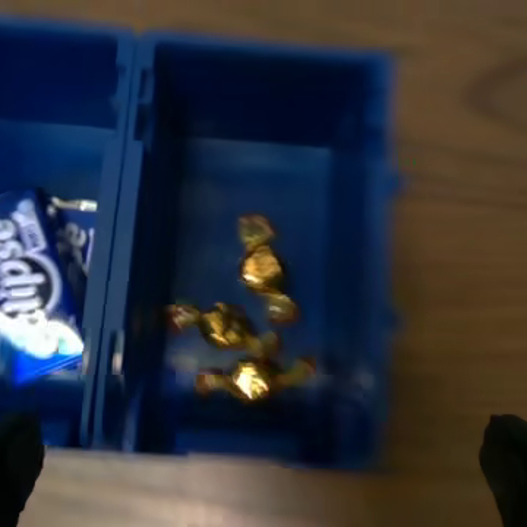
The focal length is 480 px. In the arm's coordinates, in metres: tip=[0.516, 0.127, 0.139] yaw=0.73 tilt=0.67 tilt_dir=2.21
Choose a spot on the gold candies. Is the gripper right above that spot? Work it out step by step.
Gold candies: pixel (239, 330)
Where the gripper would land: (249, 377)
Error right in the image ≈ -0.005 m
Error up in the image ≈ 0.022 m
Image right, in the arm's axes = (cos(yaw), sin(yaw)) = (cos(0.73), sin(0.73)) = (0.745, 0.667)
Image up, in the arm's axes = (-sin(yaw), cos(yaw)) = (-0.667, 0.745)
Move = error right * image right + error up * image up = -0.005 * (0.745, 0.667) + 0.022 * (-0.667, 0.745) = (-0.018, 0.013) m
New position = tip + move = (0.516, 0.127) + (-0.018, 0.013) = (0.498, 0.140) m
Distance to move = sqrt((-0.018)^2 + 0.013^2) = 0.022 m
Lined up (within 0.02 m)? 0.022 >= 0.02, so no
